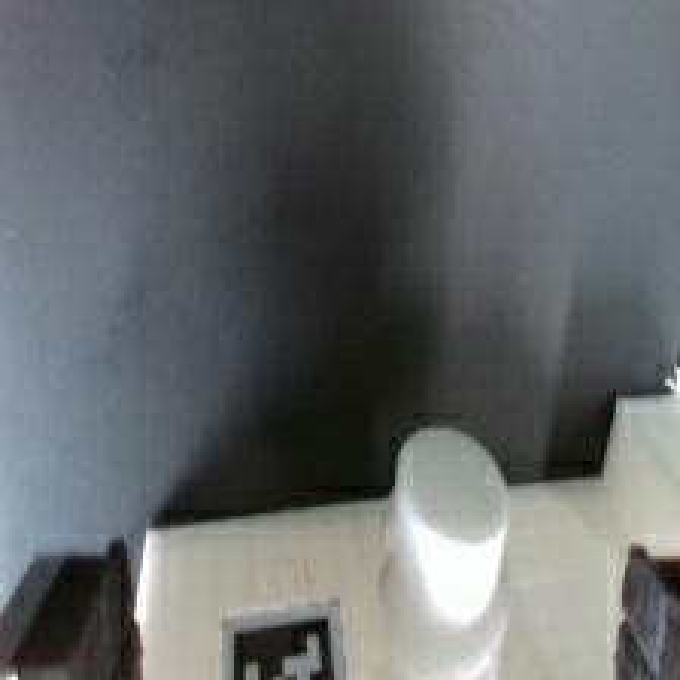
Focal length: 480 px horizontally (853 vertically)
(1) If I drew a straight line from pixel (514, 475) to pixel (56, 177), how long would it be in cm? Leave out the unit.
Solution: 11.2
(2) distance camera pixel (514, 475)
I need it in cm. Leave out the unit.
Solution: 12.8
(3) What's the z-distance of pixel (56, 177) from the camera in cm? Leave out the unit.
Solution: 8.9
